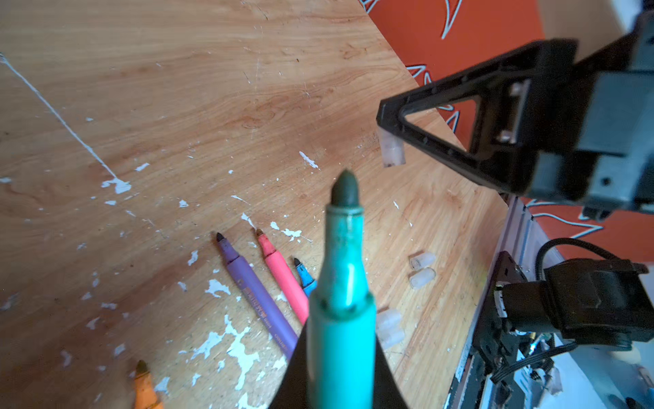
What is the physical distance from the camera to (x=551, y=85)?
10.3 centimetres

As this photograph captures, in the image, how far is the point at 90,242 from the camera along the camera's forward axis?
0.160 m

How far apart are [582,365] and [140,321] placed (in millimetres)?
662

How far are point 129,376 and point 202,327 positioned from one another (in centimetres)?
4.4

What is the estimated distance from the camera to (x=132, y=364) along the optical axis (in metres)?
0.149

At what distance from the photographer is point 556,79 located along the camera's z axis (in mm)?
103

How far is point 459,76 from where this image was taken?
4.81 inches

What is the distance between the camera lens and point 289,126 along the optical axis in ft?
0.942

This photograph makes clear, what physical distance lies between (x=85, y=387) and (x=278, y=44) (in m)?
0.376

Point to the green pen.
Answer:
(341,283)

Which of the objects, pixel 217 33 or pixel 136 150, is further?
pixel 217 33

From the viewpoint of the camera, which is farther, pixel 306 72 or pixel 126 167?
pixel 306 72

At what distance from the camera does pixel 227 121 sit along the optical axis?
24.7 centimetres

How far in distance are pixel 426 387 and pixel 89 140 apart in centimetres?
37.9

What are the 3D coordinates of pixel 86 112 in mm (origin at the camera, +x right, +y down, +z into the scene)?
(-202, -64, 188)

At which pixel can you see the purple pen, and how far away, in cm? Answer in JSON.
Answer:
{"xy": [254, 294], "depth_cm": 18.7}

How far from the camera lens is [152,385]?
150 mm

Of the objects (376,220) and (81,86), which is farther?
(376,220)

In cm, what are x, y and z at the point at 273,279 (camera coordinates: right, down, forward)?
(-5.4, 7.1, 21.0)
